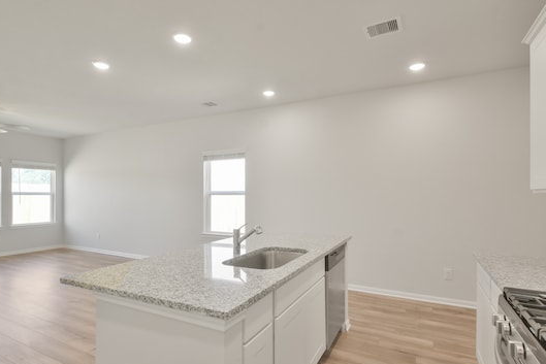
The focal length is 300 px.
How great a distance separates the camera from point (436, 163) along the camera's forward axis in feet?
11.9

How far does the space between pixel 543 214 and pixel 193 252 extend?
359cm

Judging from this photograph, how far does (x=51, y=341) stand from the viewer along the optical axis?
2.54m

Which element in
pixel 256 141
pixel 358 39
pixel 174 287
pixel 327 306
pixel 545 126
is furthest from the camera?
pixel 256 141

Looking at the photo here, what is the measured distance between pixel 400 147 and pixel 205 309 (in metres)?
3.42

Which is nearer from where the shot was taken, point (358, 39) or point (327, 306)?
point (327, 306)

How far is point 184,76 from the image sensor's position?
3.54m

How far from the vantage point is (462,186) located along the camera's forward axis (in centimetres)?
351

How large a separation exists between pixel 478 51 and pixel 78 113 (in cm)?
569

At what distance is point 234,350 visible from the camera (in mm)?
1156

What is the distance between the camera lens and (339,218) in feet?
13.5

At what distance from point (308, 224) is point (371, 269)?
1037 millimetres

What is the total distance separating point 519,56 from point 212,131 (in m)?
4.13

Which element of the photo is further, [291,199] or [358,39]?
[291,199]

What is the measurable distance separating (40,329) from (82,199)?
4682 millimetres

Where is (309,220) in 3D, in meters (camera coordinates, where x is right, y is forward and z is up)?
(0.52, 4.31, -0.56)

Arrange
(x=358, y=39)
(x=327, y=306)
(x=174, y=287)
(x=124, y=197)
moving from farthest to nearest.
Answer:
(x=124, y=197), (x=358, y=39), (x=327, y=306), (x=174, y=287)

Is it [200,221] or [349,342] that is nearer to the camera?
[349,342]

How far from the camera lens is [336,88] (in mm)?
3920

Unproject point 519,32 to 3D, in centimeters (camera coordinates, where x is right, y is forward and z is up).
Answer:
(209, 264, 126)

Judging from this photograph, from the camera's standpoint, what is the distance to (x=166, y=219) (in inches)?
222

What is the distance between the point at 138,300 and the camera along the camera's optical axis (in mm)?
1281

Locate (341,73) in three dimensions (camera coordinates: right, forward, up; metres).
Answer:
(0.77, 3.46, 1.22)
